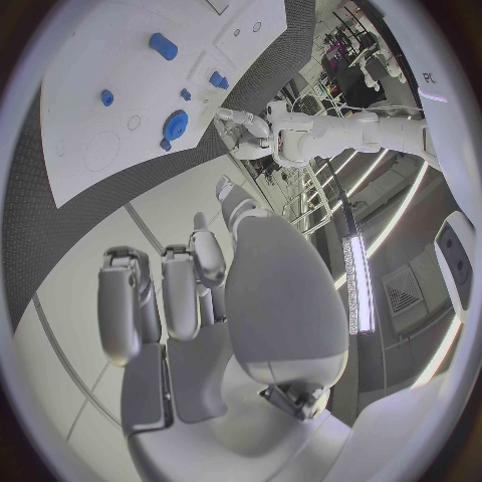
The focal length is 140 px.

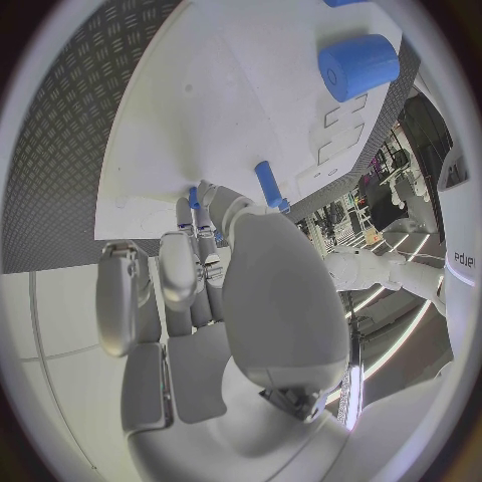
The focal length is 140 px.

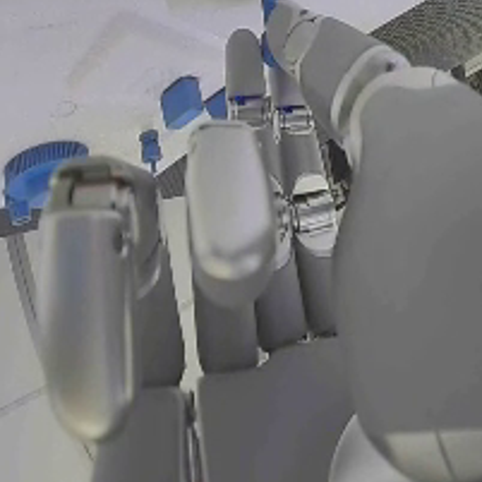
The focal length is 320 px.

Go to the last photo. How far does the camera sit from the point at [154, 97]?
18.7 cm

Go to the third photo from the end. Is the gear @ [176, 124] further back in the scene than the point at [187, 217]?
no

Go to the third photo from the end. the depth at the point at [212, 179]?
131.9 cm

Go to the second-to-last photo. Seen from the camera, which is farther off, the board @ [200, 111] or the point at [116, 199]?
the point at [116, 199]

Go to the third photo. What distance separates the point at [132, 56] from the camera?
14.5 cm

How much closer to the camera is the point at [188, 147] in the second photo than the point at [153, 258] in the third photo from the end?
86.5 cm

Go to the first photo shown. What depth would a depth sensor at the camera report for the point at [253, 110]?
49.2 cm

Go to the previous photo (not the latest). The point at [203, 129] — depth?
8.7 cm

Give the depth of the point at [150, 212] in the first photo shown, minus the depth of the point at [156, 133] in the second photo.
92.3 cm

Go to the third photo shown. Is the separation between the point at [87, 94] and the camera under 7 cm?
no

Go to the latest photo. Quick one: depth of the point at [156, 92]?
18.3 cm

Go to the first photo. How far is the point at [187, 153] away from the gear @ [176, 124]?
17.8 cm

